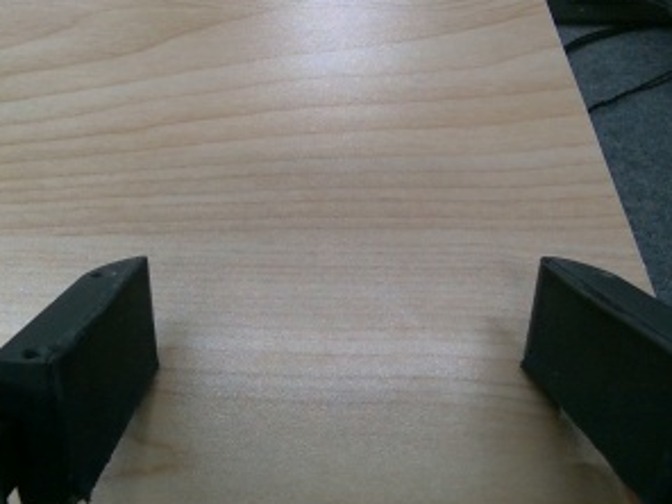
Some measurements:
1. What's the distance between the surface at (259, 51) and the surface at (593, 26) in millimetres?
around 1251 millimetres
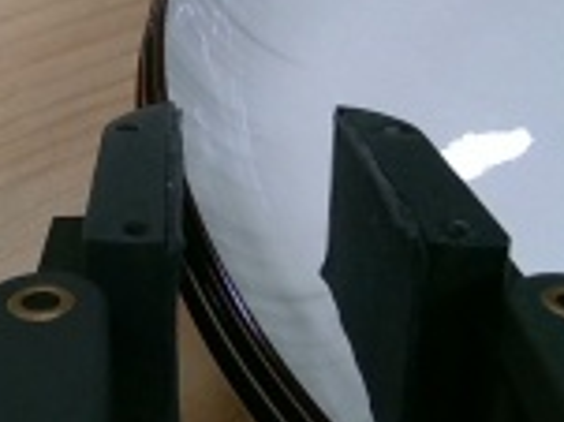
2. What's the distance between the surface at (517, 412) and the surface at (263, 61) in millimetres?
around 95 millimetres
